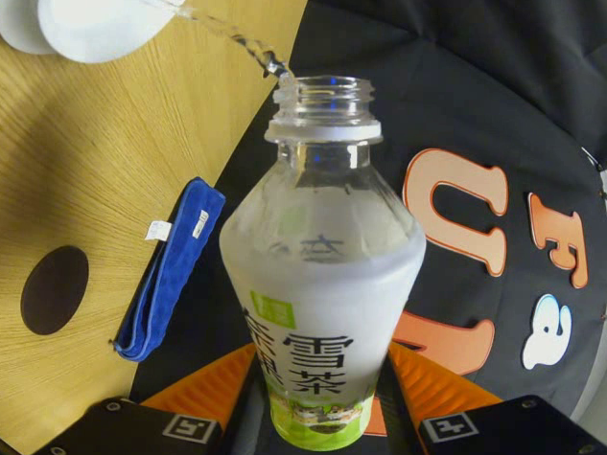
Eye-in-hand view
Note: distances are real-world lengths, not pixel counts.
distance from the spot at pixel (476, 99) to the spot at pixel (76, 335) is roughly 39 inches
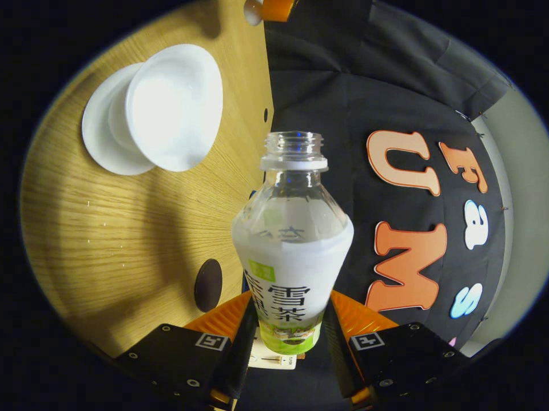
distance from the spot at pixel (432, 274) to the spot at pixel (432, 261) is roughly 2 inches
